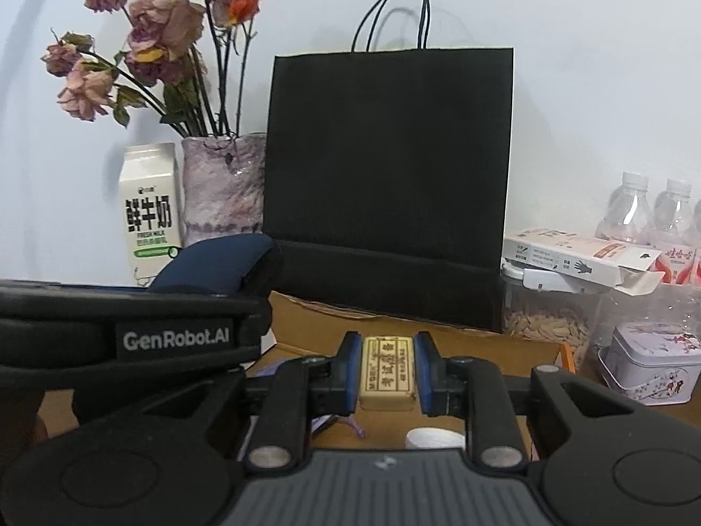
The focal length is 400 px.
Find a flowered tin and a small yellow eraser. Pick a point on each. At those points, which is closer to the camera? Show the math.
Flowered tin: pixel (652, 362), depth ≈ 30.9 cm
Small yellow eraser: pixel (388, 374), depth ≈ 10.7 cm
Compare the depths: 10.7 < 30.9
Answer: small yellow eraser
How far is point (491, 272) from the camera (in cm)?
35.2
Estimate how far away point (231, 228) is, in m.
0.418
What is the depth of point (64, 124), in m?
0.626
